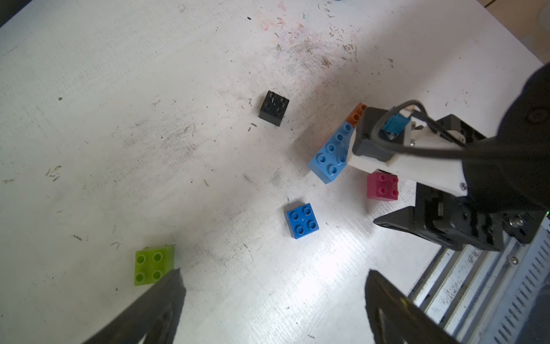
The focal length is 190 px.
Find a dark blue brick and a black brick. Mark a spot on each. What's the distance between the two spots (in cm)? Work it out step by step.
Dark blue brick: pixel (301, 220), depth ≈ 22.7 cm
Black brick: pixel (273, 107), depth ≈ 25.4 cm
Gap in the image plane ≈ 13.8 cm
Depth gap = 25.4 - 22.7 = 2.7 cm
Distance = √(gap in the image plane² + depth gap²) = √(13.8² + 2.7²) = 14.1 cm
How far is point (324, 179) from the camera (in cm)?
21.1
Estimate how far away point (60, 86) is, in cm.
24.4
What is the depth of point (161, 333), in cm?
8.0
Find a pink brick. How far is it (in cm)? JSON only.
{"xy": [382, 185], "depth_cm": 24.9}
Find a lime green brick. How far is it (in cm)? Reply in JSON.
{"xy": [153, 266], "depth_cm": 19.6}
